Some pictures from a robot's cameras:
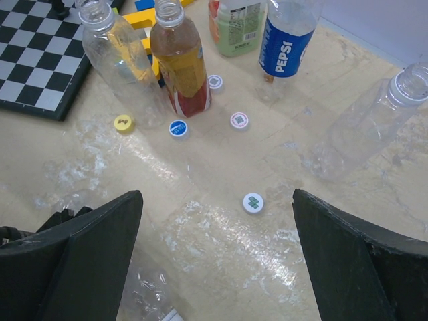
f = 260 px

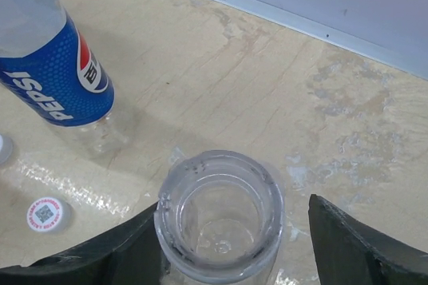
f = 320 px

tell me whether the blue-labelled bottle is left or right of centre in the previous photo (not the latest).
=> right
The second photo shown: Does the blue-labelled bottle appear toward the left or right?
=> left
